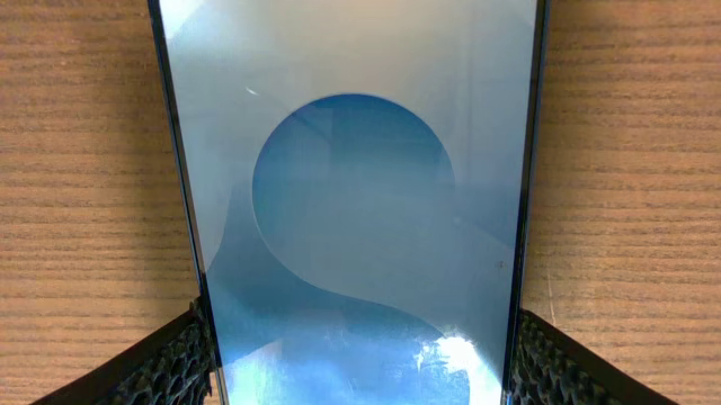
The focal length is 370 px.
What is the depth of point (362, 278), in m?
0.09
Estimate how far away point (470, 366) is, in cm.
9.4
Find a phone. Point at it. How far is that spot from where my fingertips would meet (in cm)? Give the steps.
Where the fingertips would meet: pixel (359, 332), depth ≈ 9.5 cm
Phone: pixel (352, 102), depth ≈ 7.9 cm
Ahead = object depth - fingertip depth = 7.9 - 9.5 = -1.6 cm
Right of the fingertips ≈ -0.2 cm
Down from the fingertips ≈ -5.5 cm
Straight-line distance = √(ahead² + right² + down²) = √((-1.6)² + (-0.2)² + (-5.5)²) = 5.7 cm
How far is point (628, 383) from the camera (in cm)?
6.1
